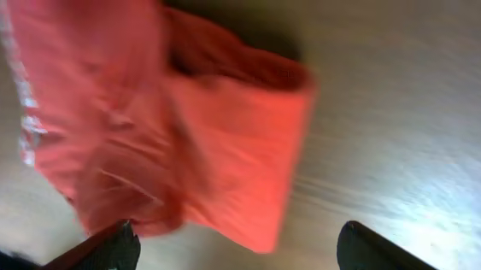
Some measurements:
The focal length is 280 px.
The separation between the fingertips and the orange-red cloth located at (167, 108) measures 11.3 cm.
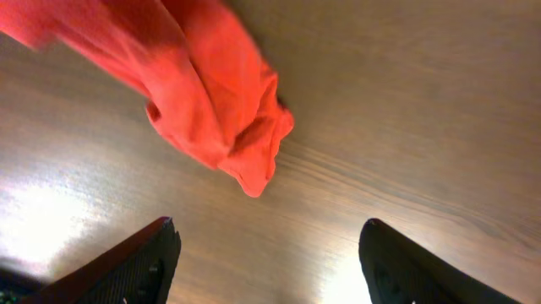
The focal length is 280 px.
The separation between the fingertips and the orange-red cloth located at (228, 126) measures 25.8 cm.
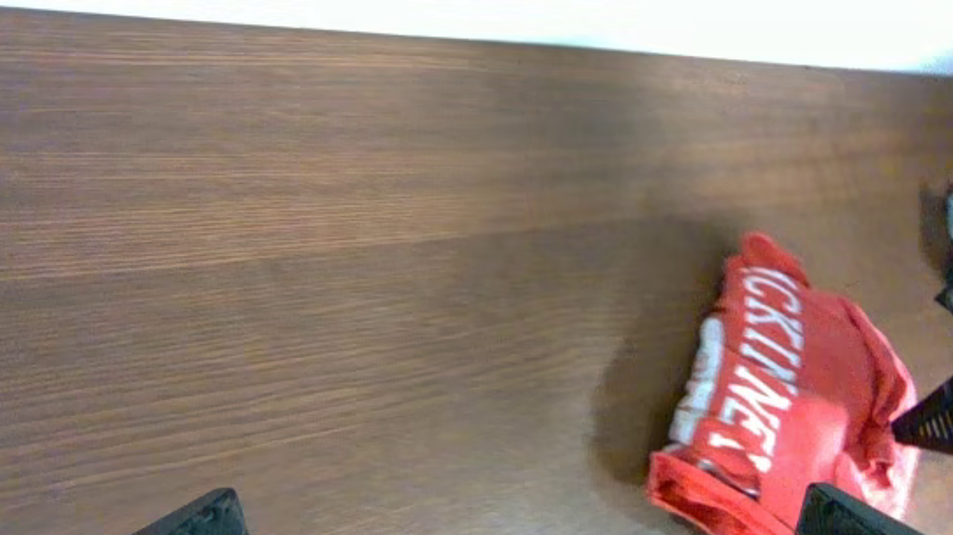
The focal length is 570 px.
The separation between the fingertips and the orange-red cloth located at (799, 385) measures 37.6 cm.
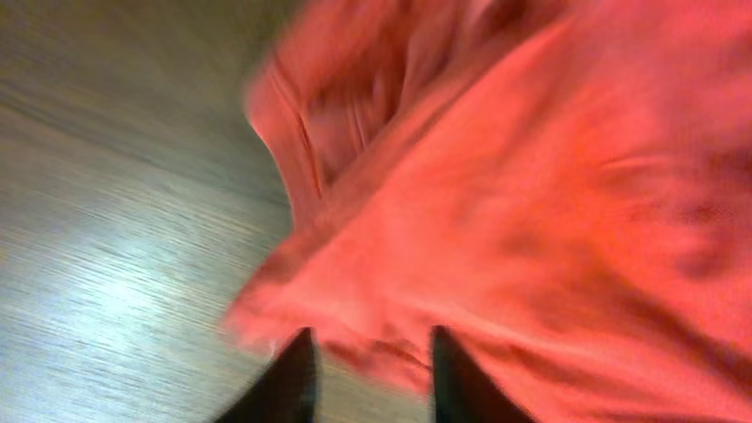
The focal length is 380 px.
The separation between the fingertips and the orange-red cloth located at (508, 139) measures 9.9 cm.
